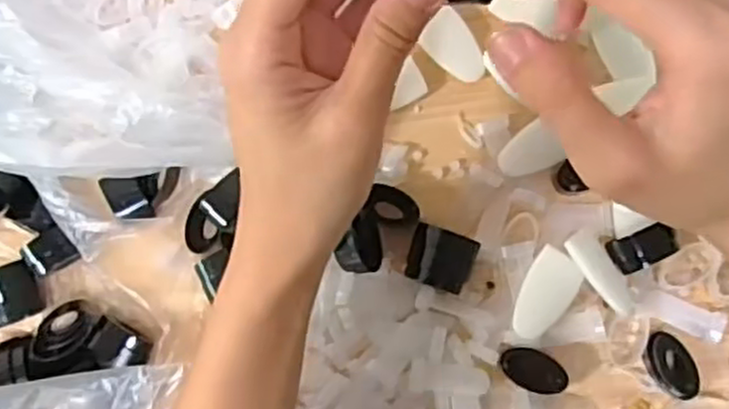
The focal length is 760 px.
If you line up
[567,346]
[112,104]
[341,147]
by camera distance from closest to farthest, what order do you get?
1. [341,147]
2. [112,104]
3. [567,346]

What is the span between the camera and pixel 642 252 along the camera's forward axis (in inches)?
15.01

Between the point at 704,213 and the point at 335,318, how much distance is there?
0.638ft

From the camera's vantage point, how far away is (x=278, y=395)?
0.308m

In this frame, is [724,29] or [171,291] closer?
[724,29]

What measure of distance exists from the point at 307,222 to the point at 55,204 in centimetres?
17.6

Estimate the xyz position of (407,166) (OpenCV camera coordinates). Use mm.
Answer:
(23, -20, 405)

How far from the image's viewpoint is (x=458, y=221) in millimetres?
396

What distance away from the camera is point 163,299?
39.9 centimetres

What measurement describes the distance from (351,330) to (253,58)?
0.185 m

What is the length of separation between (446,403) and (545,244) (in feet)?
0.304

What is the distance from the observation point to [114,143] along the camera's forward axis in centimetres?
35.2

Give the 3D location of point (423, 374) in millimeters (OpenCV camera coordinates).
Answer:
(29, 84, 377)

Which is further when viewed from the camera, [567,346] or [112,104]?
[567,346]

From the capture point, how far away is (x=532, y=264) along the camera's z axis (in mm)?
378

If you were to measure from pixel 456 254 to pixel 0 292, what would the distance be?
240 millimetres

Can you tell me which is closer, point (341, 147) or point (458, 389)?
point (341, 147)

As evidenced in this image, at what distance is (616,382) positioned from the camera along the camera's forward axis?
38.0cm

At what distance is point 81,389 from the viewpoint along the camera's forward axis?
0.355 m

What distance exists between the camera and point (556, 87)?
0.232m

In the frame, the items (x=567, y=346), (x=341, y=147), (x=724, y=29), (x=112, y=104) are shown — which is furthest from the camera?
(x=567, y=346)

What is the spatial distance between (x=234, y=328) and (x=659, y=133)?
0.546 feet

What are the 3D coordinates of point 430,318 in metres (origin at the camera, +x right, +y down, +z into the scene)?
(0.033, 0.057, 0.384)
